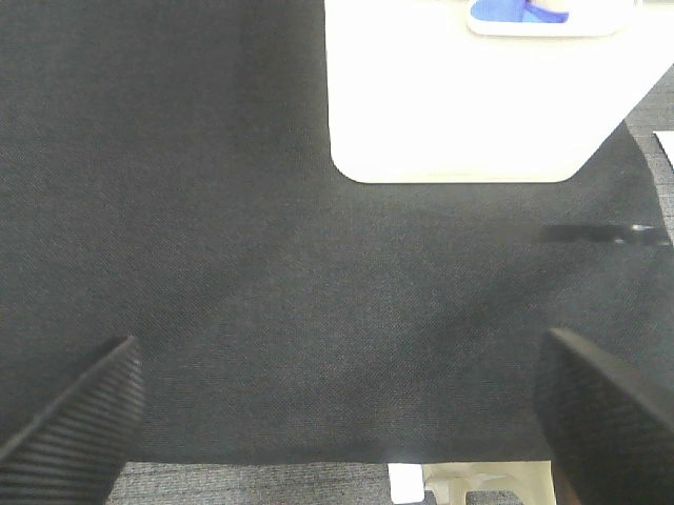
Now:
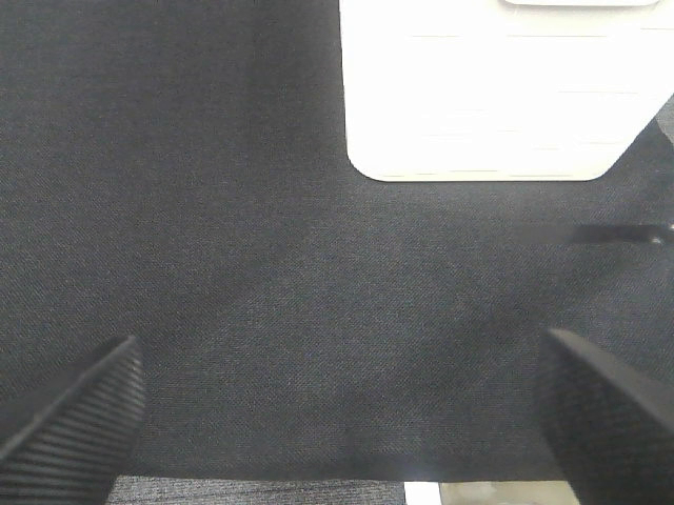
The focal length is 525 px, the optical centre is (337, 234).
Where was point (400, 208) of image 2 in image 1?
[380, 209]
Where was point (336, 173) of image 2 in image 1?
[320, 174]
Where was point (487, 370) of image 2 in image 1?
[457, 363]
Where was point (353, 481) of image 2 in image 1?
[335, 462]
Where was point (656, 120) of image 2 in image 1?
[625, 122]
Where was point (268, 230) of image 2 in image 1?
[255, 231]
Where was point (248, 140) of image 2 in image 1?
[235, 141]
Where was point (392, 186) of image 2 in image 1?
[373, 188]
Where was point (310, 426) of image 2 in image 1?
[294, 415]
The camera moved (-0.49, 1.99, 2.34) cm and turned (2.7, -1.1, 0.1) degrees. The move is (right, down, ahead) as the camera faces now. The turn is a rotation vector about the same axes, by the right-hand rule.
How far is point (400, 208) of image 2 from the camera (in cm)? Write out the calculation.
Match in image 1: (380, 209)
Lens distortion: small
With the camera's turn undone = (380, 209) rotated by (-2.7, 1.1, -0.1) degrees = (390, 234)
Parallax in y = 234 - 208 = 26 px
Pixels from centre = 234 - 234 = 0 px
Depth = (focal length * move down - pixels from centre * move ahead) / parallax = (525 * 1.99 - 0 * 2.34) / 26 = (1044.75 - 0) / 26 = 1044.75 / 26 = 40.2 cm
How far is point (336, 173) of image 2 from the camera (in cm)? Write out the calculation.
Match in image 1: (320, 174)
Lens distortion: small
With the camera's turn undone = (320, 174) rotated by (-2.7, 1.1, -0.1) degrees = (330, 199)
Parallax in y = 199 - 173 = 26 px
Pixels from centre = 199 - 234 = -35 px
Depth = (focal length * move down - pixels from centre * move ahead) / parallax = (525 * 1.99 - (-35) * 2.34) / 26 = (1044.75 - (-81.9)) / 26 = 1126.65 / 26 = 43.3 cm
